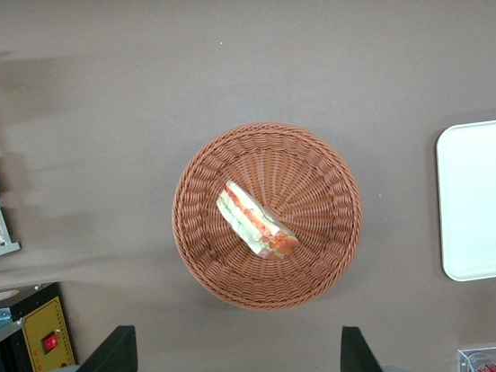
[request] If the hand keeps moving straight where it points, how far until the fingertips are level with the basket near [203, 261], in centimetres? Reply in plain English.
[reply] Counting only the direction the gripper points, the basket near [203, 261] is ahead of the jaw tips by 39.9 centimetres.
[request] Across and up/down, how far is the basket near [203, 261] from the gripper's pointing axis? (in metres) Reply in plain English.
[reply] To center the basket near [203, 261] on the tool axis, the gripper moves 0.090 metres to the left and 0.081 metres down.
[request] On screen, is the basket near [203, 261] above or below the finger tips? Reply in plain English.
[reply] The basket near [203, 261] appears above the finger tips in the camera image.
